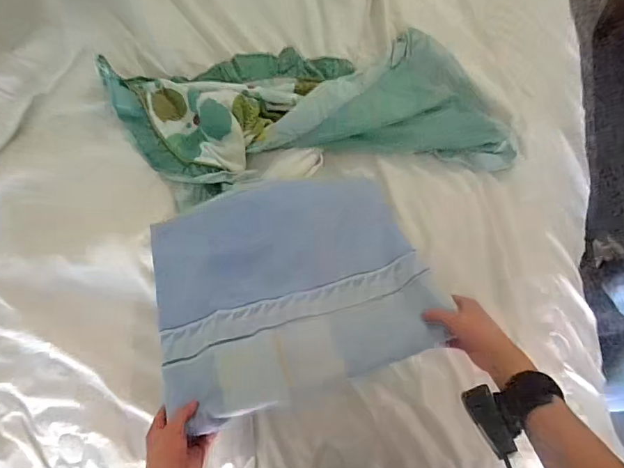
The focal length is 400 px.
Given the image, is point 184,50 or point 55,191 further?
point 184,50

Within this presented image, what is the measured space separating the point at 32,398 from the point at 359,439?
1.597ft

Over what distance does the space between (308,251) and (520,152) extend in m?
0.403

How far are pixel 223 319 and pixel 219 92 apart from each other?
392 millimetres

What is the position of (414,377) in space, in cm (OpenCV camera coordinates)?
(16.3, 22.6, 64.9)

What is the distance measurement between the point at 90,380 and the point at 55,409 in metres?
0.062

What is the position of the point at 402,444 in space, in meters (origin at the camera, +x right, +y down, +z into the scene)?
(0.140, 0.326, 0.638)

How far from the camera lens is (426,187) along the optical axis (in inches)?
28.23

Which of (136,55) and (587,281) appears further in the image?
(587,281)

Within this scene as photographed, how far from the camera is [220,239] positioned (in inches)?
23.47

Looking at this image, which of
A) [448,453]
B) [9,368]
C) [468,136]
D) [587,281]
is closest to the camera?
[9,368]

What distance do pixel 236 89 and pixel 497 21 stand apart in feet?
1.673

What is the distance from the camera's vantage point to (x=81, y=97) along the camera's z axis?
0.663 metres

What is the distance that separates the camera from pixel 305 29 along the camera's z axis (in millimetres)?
763

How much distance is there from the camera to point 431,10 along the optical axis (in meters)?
0.765

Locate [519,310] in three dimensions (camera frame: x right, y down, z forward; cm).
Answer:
(34.3, 12.7, 67.5)

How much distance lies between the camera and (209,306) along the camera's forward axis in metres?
0.574

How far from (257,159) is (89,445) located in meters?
0.514

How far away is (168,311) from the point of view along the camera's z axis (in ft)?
1.842

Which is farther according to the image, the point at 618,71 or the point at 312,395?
the point at 618,71

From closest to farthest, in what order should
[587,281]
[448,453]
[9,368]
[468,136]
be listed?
[9,368] → [448,453] → [468,136] → [587,281]

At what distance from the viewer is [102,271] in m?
0.646

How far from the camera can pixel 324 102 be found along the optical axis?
2.264ft
